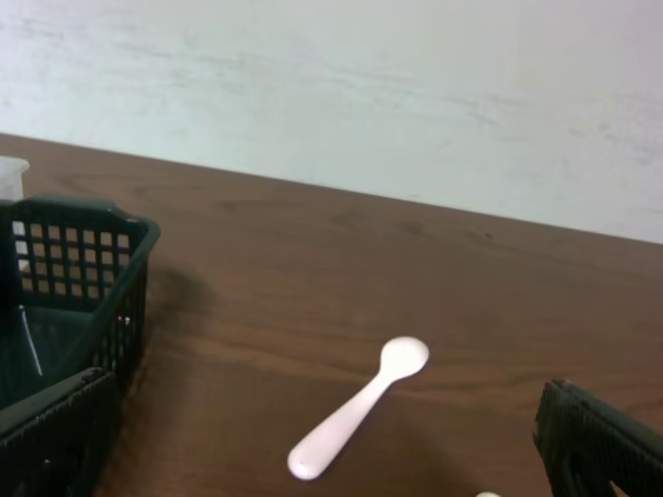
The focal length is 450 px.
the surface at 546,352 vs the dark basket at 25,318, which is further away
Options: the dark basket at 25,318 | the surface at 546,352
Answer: the surface at 546,352
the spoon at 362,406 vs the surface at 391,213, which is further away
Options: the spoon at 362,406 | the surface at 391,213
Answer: the surface at 391,213
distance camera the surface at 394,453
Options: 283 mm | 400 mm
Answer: 283 mm
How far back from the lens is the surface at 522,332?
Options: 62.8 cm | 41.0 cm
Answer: 41.0 cm
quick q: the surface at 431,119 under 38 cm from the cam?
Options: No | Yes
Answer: No
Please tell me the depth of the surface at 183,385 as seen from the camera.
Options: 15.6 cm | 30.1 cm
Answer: 30.1 cm
